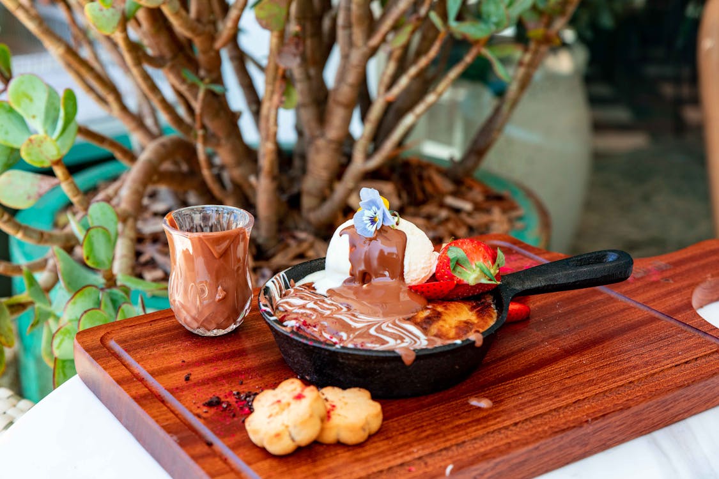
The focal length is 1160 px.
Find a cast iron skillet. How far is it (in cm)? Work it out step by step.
Position in the image: (429, 359)
Edges: (291, 364), (630, 273)
Apparent size = sqrt((630 - 291)^2 + (364 - 273)^2) = 351 px
Physical size: about 21.9 cm
Distance from the camera = focal length * physical size / apparent size = 1160 * 21.9 / 351 = 72.4 cm
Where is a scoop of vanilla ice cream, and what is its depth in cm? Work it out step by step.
Position in the image: (413, 258)
Edges: (302, 281), (436, 252)
Apparent size = sqrt((436 - 302)^2 + (281 - 252)^2) = 137 px
Physical size: about 9.2 cm
Distance from the camera = focal length * physical size / apparent size = 1160 * 9.2 / 137 = 77.9 cm
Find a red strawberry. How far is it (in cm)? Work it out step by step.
Position in the image: (470, 266)
Edges: (437, 259), (499, 271)
Apparent size = sqrt((499 - 437)^2 + (271 - 259)^2) = 63 px
Physical size: about 4.2 cm
Distance from the camera = focal length * physical size / apparent size = 1160 * 4.2 / 63 = 77.3 cm
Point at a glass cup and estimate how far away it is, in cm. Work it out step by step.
Position in the image: (210, 266)
Edges: (207, 205), (211, 335)
Apparent size = sqrt((211 - 207)^2 + (335 - 205)^2) = 130 px
Physical size: about 8.9 cm
Distance from the camera = focal length * physical size / apparent size = 1160 * 8.9 / 130 = 79.4 cm
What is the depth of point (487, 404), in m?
0.713
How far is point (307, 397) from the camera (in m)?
0.676
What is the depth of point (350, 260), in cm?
77.1
